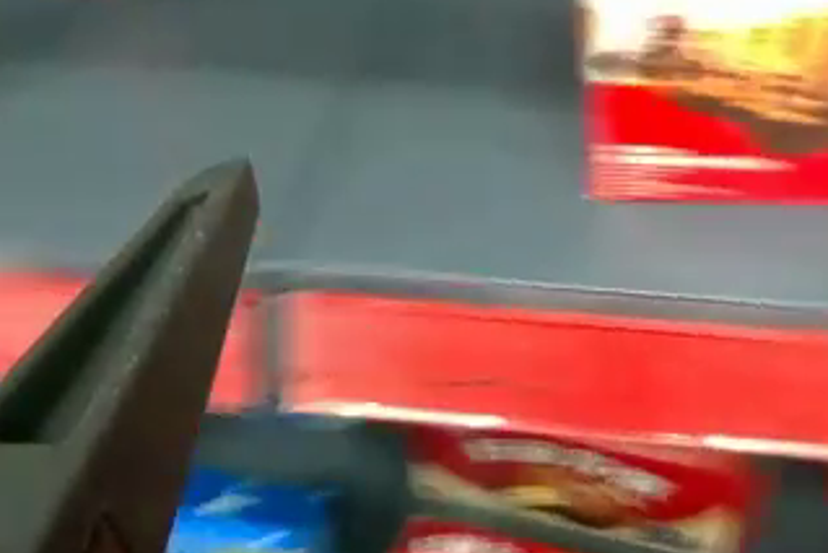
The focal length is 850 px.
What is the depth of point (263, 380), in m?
0.295
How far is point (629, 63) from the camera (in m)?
0.292
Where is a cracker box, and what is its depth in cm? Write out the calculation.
Pixel: (663, 497)
Edges: (412, 444), (755, 513)
Size in the image = √((755 - 412)² + (513 - 444)²) = 350 px
Actual size ≈ 25.6 cm
Distance from the camera = focal length × actual size / size in the image = 850 × 25.6 / 350 = 62.2 cm
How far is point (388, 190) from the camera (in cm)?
32.7
